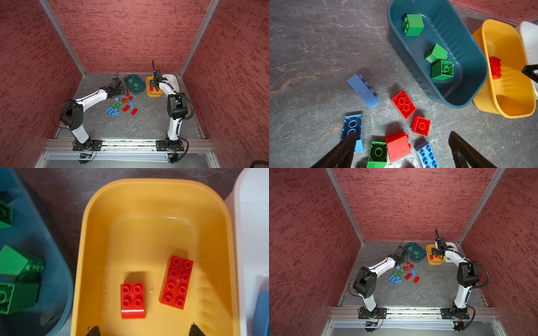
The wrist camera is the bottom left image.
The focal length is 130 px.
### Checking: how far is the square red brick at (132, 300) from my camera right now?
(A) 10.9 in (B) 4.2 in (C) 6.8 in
(C)

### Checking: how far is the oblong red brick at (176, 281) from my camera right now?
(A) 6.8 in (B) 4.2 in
(A)

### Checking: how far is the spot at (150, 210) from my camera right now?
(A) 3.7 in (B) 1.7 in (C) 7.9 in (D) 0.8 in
(C)

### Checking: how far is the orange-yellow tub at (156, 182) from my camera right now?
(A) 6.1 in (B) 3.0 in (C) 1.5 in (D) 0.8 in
(A)

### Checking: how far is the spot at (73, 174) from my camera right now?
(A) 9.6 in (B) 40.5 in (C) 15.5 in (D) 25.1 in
(A)

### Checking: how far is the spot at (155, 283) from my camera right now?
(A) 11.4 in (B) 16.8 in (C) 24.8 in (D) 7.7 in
(D)

